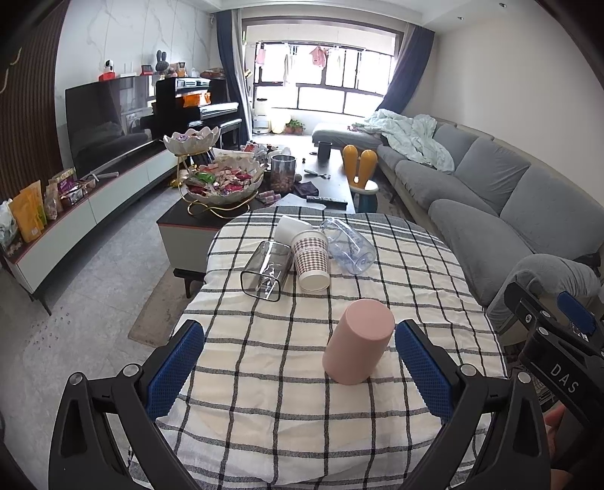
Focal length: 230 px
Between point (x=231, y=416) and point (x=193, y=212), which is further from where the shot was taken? Point (x=193, y=212).
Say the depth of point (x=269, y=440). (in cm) About 20.4 cm.
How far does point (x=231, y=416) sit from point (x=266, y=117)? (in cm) About 495.4 cm.
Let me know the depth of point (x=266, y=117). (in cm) About 409.8 cm.
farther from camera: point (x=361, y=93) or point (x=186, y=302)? Point (x=361, y=93).
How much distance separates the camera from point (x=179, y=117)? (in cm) About 182.2 cm.
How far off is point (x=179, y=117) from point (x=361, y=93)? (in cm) About 359.2 cm.
